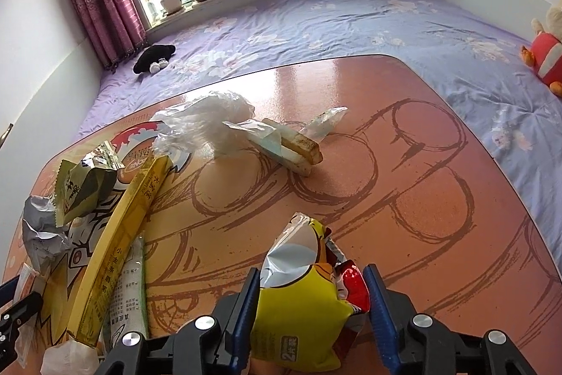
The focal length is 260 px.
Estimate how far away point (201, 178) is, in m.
0.179
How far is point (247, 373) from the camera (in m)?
0.104
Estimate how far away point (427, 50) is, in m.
0.770
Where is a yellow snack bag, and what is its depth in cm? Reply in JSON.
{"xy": [300, 319], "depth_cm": 9.0}
